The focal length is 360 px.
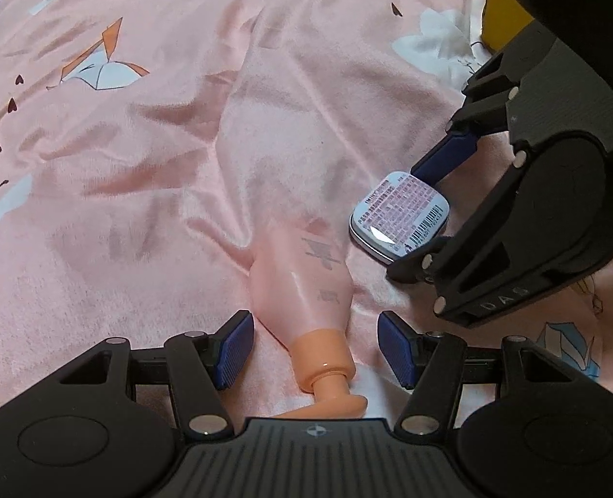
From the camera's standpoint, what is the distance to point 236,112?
0.22 metres

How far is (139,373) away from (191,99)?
0.634ft

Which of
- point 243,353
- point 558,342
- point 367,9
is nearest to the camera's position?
point 243,353

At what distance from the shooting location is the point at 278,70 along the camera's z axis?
225 mm

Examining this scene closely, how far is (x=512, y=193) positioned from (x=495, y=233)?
0.02 meters

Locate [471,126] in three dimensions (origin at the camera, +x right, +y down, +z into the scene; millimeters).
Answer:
(86, -63, 167)

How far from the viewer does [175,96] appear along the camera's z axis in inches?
8.69

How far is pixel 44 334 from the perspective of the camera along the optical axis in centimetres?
10.3

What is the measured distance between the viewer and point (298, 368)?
5.75 inches

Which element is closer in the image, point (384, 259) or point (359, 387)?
point (359, 387)

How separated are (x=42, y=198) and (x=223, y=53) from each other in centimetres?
16.5

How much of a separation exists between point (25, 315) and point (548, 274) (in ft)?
0.57

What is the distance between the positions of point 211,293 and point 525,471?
149 mm

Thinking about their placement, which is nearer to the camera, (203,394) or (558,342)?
(203,394)

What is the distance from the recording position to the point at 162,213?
0.19 metres

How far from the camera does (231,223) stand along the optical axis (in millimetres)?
202

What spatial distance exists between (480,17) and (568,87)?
0.27 meters

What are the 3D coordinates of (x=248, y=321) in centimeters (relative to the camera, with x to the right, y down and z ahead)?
(-2.3, 2.9, 13.9)

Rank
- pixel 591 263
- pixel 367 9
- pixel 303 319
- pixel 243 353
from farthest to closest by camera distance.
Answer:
1. pixel 367 9
2. pixel 303 319
3. pixel 243 353
4. pixel 591 263

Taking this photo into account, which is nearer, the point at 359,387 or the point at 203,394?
the point at 203,394

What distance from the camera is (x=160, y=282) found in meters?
0.15

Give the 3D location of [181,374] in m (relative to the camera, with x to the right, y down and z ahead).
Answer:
(-0.030, 0.031, 0.081)

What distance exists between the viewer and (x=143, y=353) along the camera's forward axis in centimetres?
9.4
